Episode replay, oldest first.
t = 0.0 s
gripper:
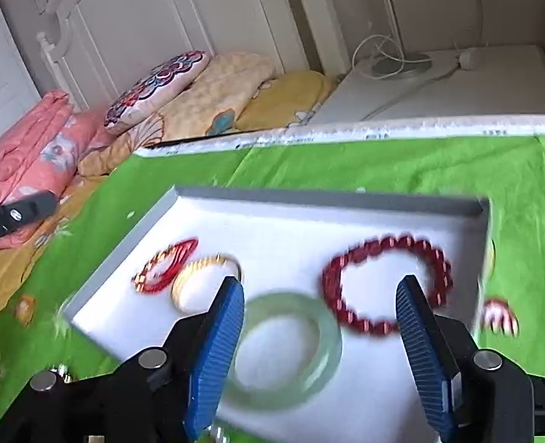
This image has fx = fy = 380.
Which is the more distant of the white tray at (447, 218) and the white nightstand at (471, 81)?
the white nightstand
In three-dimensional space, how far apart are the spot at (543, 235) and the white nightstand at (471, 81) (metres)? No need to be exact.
0.60m
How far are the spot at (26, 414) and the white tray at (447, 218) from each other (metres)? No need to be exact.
0.24m
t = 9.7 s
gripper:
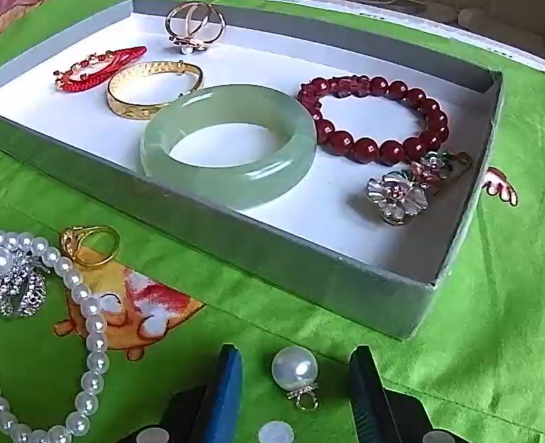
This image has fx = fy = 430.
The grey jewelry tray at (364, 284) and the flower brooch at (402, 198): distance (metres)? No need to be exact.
0.05m
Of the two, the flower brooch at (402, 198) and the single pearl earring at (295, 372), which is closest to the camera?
the single pearl earring
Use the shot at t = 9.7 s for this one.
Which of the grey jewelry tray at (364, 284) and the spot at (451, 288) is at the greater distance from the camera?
the spot at (451, 288)
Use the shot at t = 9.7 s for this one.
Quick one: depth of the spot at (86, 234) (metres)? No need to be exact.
0.17m
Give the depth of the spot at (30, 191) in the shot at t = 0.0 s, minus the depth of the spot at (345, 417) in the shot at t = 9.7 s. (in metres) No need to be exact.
0.88m
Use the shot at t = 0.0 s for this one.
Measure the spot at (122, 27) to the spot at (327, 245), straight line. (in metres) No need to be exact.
1.40m
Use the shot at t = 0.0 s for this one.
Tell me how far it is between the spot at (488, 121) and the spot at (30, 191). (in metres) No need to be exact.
1.17m
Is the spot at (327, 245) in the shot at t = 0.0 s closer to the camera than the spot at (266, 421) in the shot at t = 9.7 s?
nope
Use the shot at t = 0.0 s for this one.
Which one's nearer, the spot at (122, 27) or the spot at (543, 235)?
the spot at (543, 235)
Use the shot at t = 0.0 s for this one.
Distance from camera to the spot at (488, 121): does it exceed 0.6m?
nope
